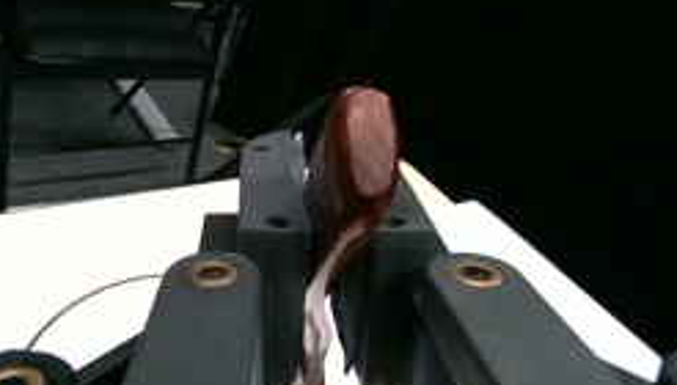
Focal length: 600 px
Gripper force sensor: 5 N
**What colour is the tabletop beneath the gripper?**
White

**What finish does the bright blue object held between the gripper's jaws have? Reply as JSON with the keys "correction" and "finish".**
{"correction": "The held object is reddish-brown, not bright blue", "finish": "glossy"}

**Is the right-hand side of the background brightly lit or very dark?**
Very dark

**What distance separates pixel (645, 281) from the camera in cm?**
Approximately 113.2 centimetres.

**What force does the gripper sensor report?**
5 N

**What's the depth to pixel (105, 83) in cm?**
Approximately 160.5 centimetres.

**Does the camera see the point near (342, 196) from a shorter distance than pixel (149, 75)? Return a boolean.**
True

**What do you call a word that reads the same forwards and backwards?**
A word that reads the same both ways is called a palindrome.

